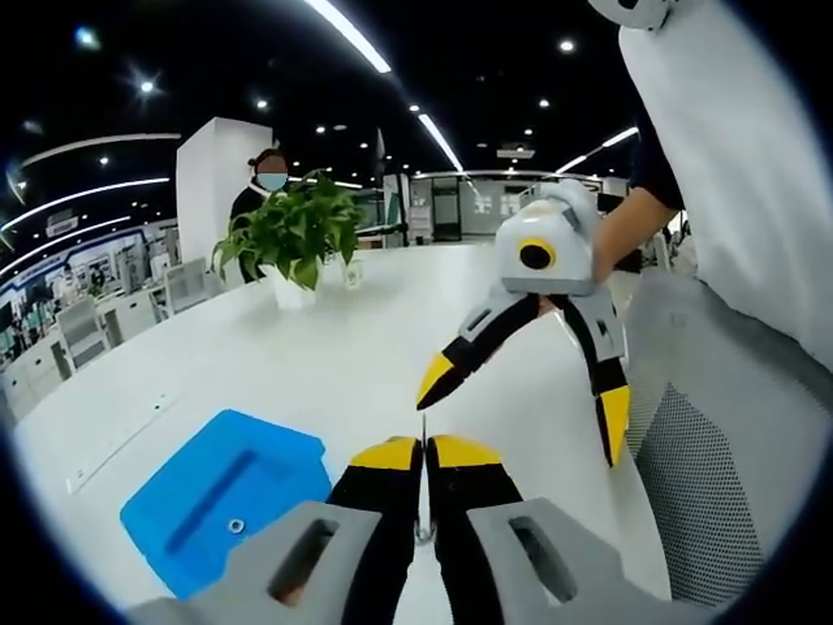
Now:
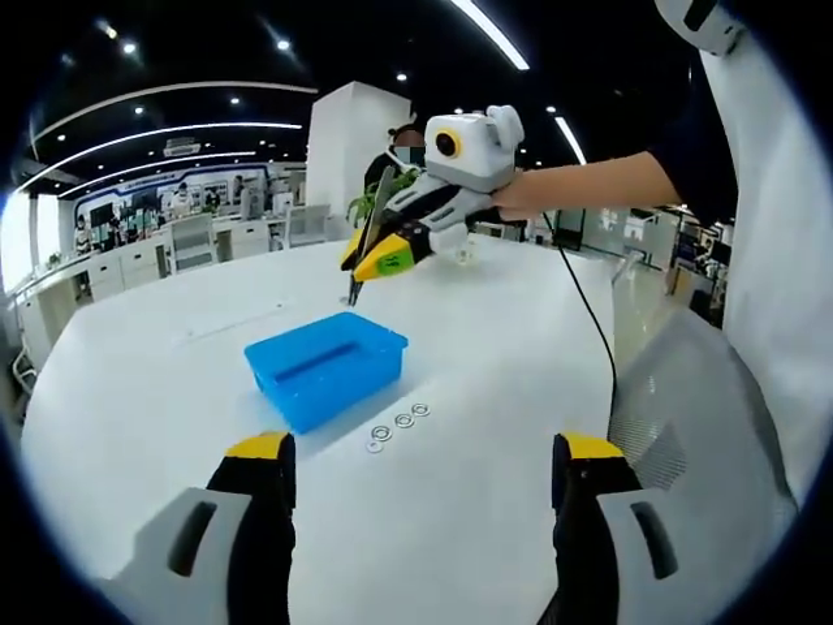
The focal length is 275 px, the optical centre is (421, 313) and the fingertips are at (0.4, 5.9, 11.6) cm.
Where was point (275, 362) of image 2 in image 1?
[162, 520]
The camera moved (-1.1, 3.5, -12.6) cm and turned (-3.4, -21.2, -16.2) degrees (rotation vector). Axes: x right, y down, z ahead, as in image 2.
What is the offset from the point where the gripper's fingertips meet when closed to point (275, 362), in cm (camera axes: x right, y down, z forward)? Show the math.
Match in image 1: (162, 520)
Lens distortion: too large to triangulate
Estimated depth ~ 30.3 cm
Right of the camera ~ -18.2 cm
Down from the camera ~ 6.1 cm
Offset = (right, down, depth) - fingertips = (-18.2, 6.1, 30.3) - (0.4, 5.9, 11.6) = (-18.6, 0.2, 18.7) cm
Between the fingers? no
